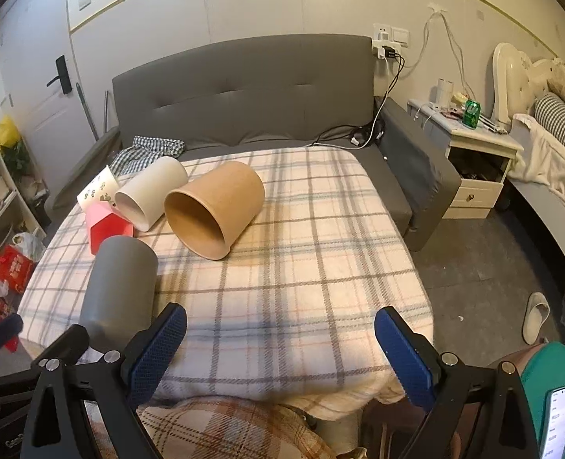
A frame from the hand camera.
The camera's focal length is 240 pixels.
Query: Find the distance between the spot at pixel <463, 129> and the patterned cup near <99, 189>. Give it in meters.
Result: 1.067 meters.
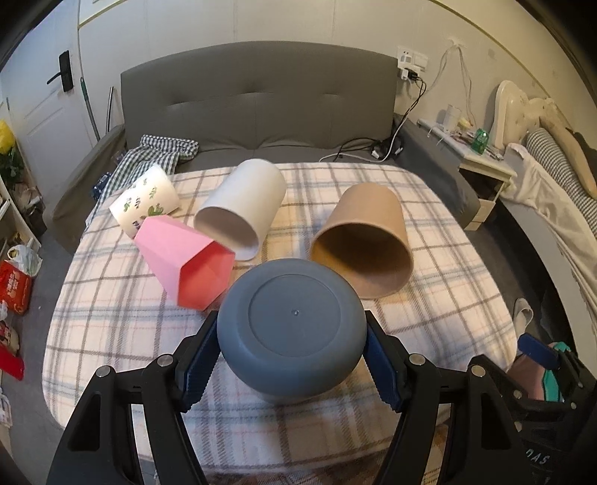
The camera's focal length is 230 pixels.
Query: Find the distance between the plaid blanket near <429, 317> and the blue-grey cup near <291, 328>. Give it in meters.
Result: 0.183 meters.
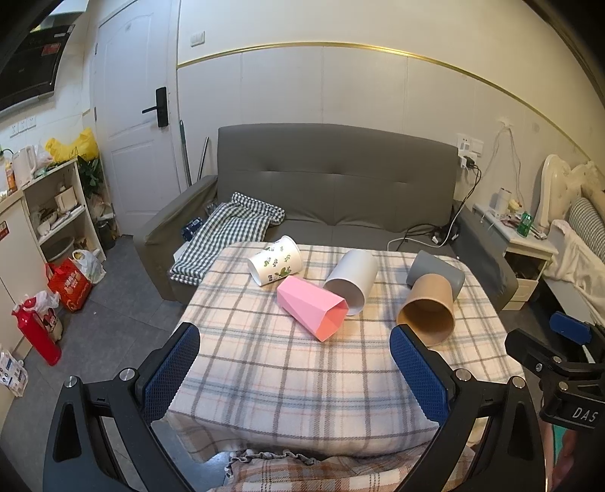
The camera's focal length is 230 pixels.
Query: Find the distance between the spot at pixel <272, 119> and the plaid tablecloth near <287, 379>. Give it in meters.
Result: 1.104 meters.
